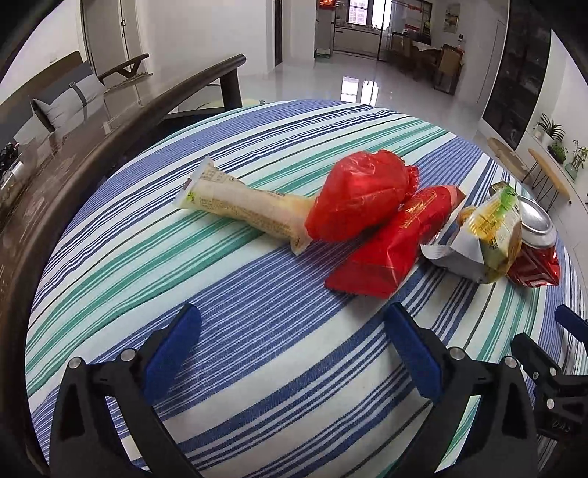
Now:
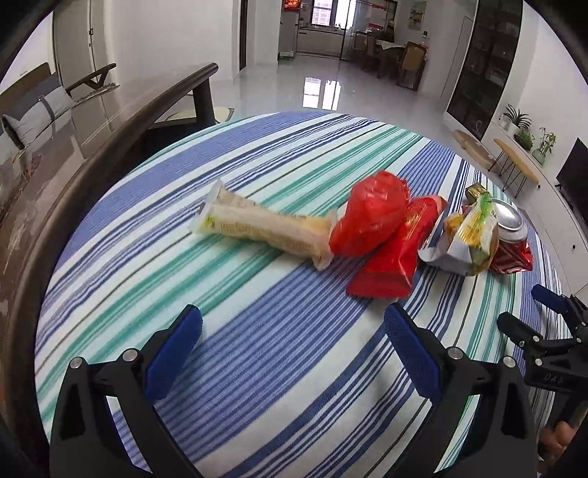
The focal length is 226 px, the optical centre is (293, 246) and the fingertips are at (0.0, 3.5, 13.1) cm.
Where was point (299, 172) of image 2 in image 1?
[300, 156]
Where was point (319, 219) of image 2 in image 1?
[301, 199]
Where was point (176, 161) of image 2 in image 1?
[184, 143]
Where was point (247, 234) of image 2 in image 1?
[226, 211]
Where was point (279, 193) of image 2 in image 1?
[273, 175]
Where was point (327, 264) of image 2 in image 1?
[304, 249]
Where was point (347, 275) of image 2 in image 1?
[330, 264]
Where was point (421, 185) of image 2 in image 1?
[438, 179]
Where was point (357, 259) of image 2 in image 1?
[343, 247]
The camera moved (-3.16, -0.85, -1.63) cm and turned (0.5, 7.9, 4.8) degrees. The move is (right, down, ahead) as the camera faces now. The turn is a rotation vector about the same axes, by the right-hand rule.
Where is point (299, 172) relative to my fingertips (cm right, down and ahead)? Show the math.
Match in image 1: (300, 156)
Lens distortion: small
With the camera's turn undone = (300, 156) rotated by (-0.5, -7.9, -4.8) degrees = (261, 159)
Parallax in x = 261 - 299 = -38 px
Pixels from centre = 261 - 293 = -32 px
Depth = (focal length · move right - pixels from centre · move ahead) / parallax = (226 · (-3.16) - (-32) · (-1.63)) / (-38) = (-714.16 - 52.16) / (-38) = -766.32 / (-38) = 20.2 cm
Right of the camera ≈ 0.6 cm
Down from the camera ≈ -6.8 cm
From the fingertips = (right, down, depth) - fingertips = (0.6, -6.8, 20.2) - (0.0, 3.5, 13.1) = (0.6, -10.3, 7.1) cm
Would the fingertips close on that exact spot? no
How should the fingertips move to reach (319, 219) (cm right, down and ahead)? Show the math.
Match in image 1: (301, 199)
Lens distortion: small
With the camera's turn undone = (301, 199) rotated by (-0.5, -7.9, -4.8) degrees = (266, 202)
Parallax in x = 266 - 319 = -53 px
Pixels from centre = 266 - 293 = -27 px
Depth = (focal length · move right - pixels from centre · move ahead) / parallax = (226 · (-3.16) - (-27) · (-1.63)) / (-53) = (-714.16 - 44.01) / (-53) = -758.17 / (-53) = 14.3 cm
Right of the camera = (x - centre x) · depth / focal length = (319 - 293) · 14.3 / 226 = 1.6 cm
Down from the camera = (y - centre y) · depth / focal length = (219 - 246) · 14.3 / 226 = -1.7 cm
From the fingertips = (right, down, depth) - fingertips = (1.6, -1.7, 14.3) - (0.0, 3.5, 13.1) = (1.6, -5.2, 1.2) cm
Would the fingertips close on that exact spot? no
